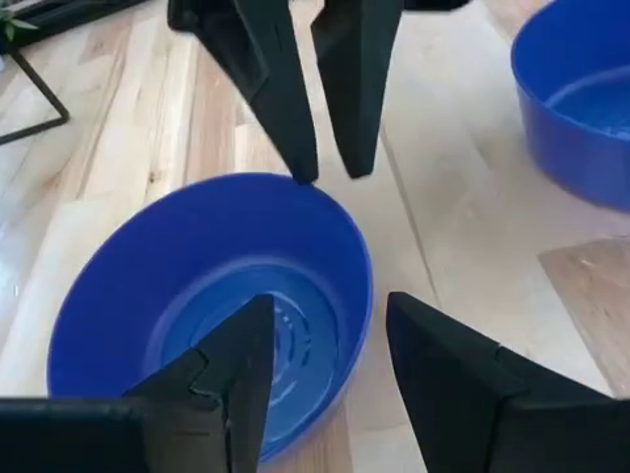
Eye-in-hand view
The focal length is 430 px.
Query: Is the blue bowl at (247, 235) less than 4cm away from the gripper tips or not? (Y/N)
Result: N
